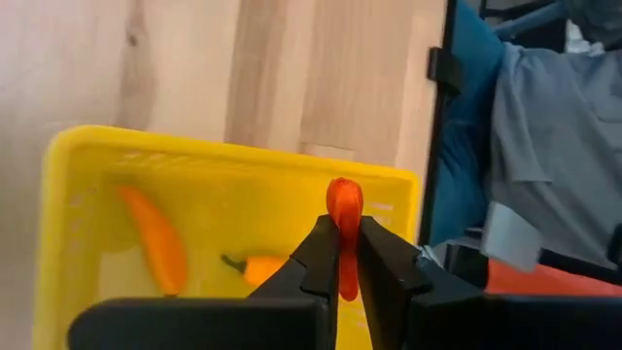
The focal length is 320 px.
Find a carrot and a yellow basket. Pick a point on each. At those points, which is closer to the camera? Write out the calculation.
Carrot: pixel (162, 246), depth ≈ 13.7 cm
Yellow basket: pixel (238, 194), depth ≈ 16.4 cm
Depths: 13.7 < 16.4
Closer: carrot
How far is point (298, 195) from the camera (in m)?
0.187
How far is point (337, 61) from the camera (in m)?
0.199
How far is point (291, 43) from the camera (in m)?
0.176
